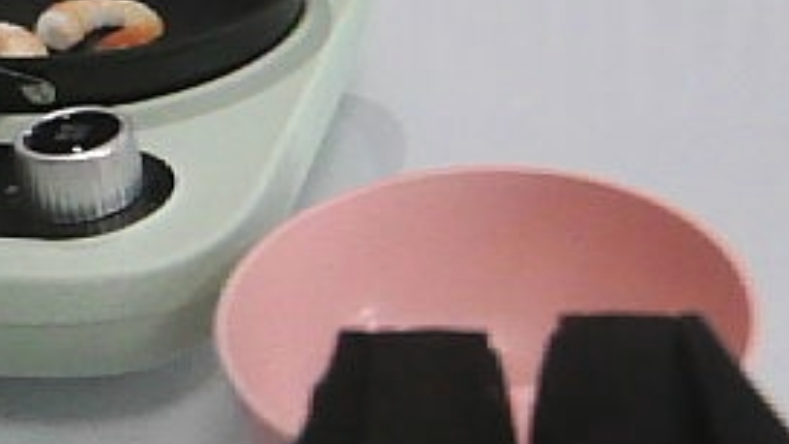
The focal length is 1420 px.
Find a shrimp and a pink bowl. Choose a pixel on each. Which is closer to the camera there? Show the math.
Shrimp: at (131, 18), depth ~ 50.6 cm
Pink bowl: at (500, 251), depth ~ 41.0 cm
Depths: 41.0 < 50.6
Closer: pink bowl
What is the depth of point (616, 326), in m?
0.107
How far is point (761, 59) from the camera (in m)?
0.614
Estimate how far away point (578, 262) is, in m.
0.406
